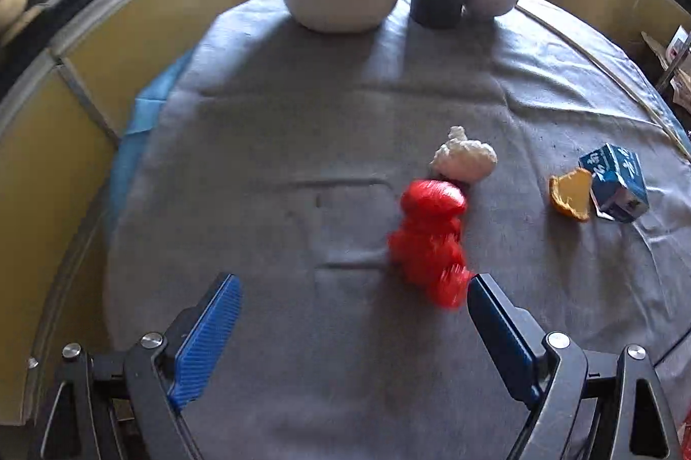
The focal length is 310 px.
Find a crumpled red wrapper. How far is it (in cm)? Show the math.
Position in the image: (432, 240)
Endpoints: (423, 179), (434, 304)
Apparent size = sqrt((434 - 423)**2 + (304 - 179)**2) = 125 px
Physical size ~ 8.3 cm
Distance from the camera = focal length * physical size / apparent size = 310 * 8.3 / 125 = 20.6 cm
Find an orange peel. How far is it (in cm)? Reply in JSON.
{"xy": [571, 194], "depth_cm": 23.0}
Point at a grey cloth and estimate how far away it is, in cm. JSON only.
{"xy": [303, 88], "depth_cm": 31.1}
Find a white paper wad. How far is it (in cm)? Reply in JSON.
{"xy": [465, 156], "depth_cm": 23.1}
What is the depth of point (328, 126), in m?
0.286
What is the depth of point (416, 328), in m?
0.201
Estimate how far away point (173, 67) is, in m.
0.338
